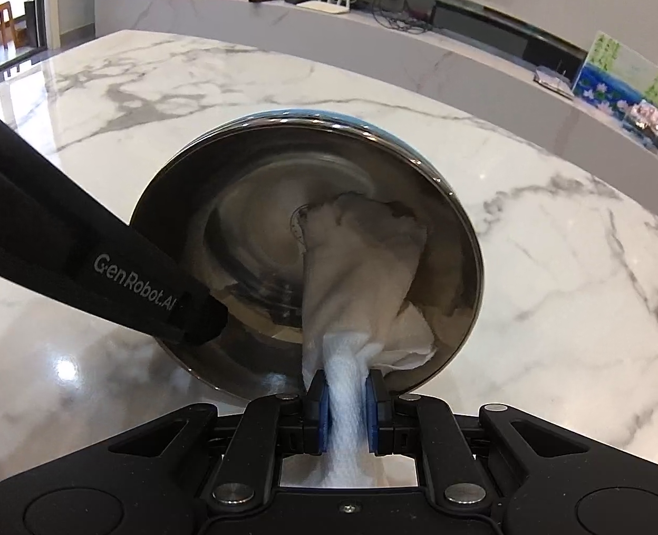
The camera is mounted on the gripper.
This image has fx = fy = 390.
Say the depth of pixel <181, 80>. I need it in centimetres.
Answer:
It's about 41.9 cm away.
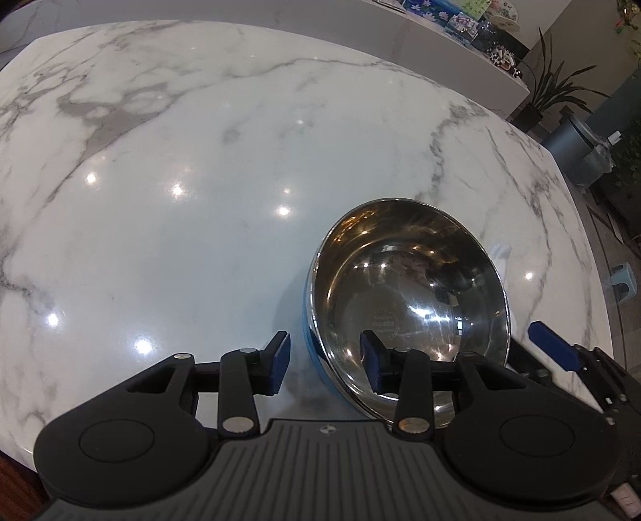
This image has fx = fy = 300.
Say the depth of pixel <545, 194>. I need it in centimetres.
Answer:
It's about 39.7 cm away.
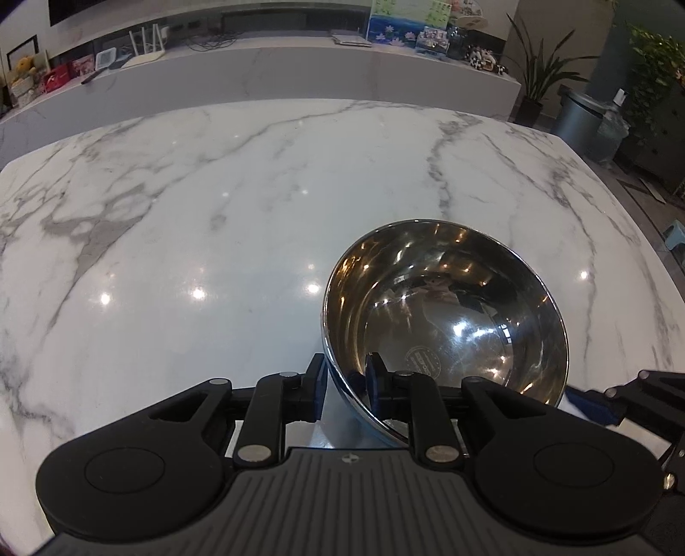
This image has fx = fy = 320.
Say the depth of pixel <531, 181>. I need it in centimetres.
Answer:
It's about 36.3 cm away.
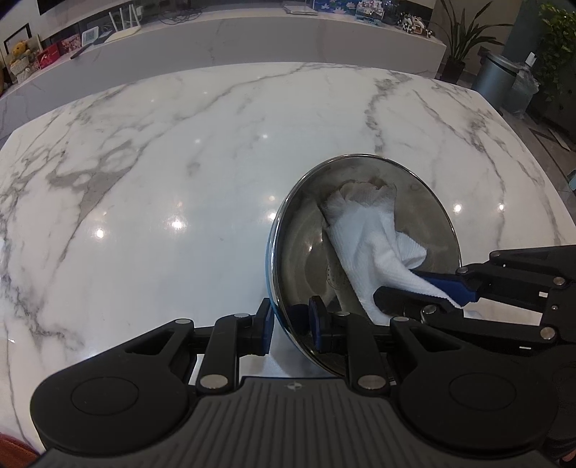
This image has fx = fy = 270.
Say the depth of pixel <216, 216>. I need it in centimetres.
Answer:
It's about 23.3 cm away.
